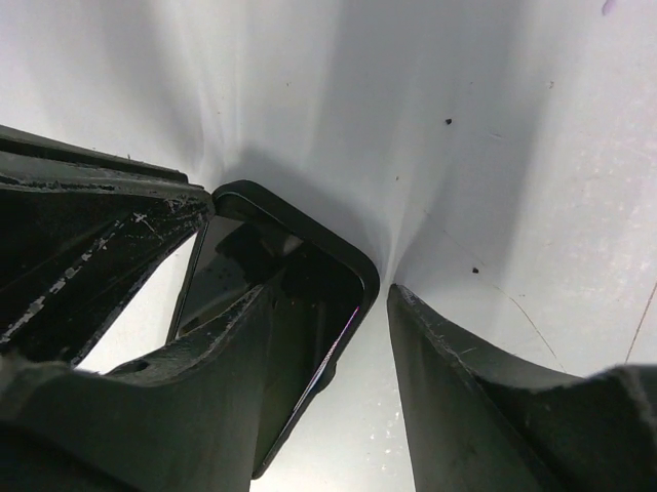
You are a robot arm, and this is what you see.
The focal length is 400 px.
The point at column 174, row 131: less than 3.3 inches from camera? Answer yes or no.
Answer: No
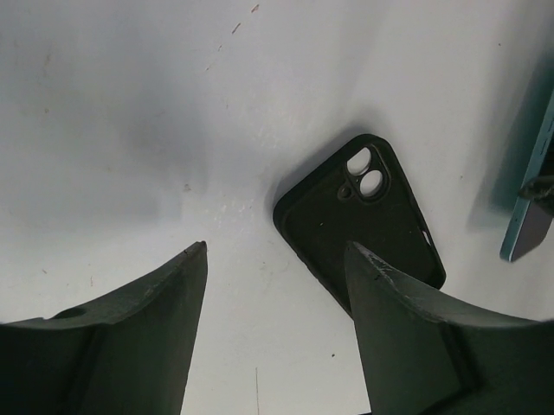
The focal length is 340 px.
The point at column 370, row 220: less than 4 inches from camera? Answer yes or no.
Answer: No
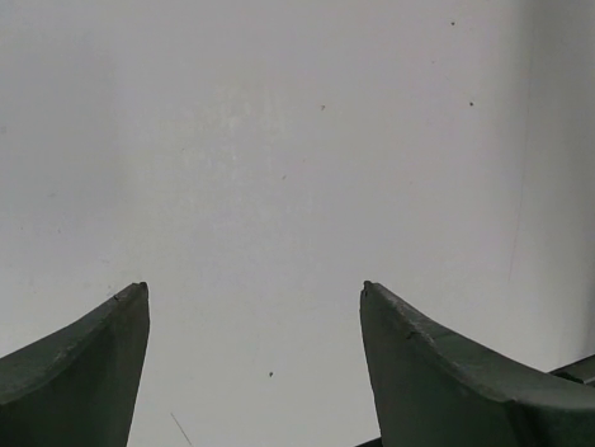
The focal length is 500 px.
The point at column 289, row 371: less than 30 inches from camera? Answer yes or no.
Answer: Yes
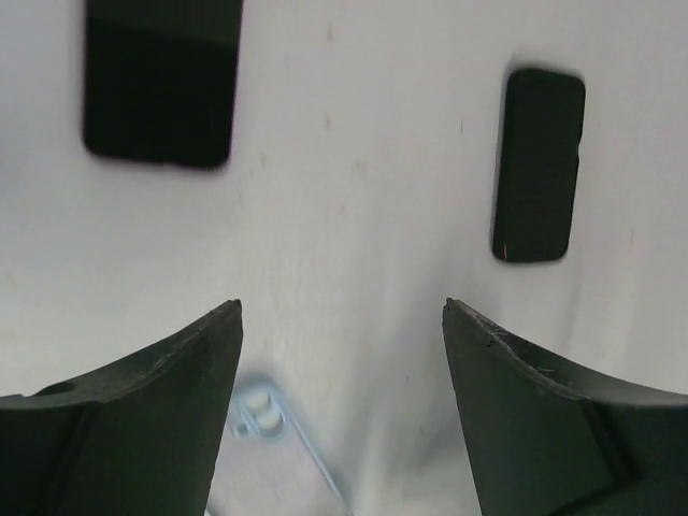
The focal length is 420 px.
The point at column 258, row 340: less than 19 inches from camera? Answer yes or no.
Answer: Yes
